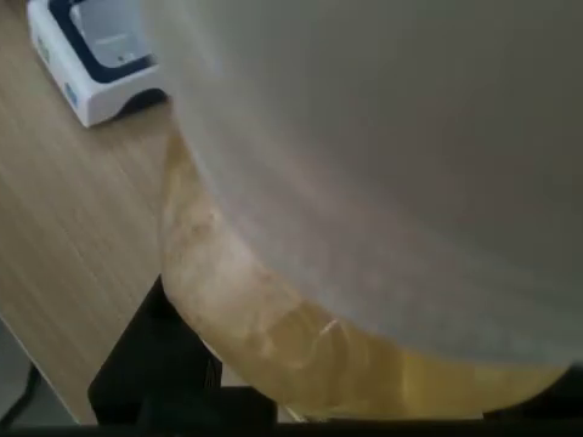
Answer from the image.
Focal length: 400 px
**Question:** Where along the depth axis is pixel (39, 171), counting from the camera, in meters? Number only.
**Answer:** 0.342

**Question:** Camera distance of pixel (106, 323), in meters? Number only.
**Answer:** 0.329

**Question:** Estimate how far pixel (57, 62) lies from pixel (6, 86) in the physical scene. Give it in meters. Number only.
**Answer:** 0.057

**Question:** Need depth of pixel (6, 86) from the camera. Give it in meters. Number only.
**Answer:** 0.352

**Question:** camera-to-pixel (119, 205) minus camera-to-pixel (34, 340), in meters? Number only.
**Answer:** 0.050

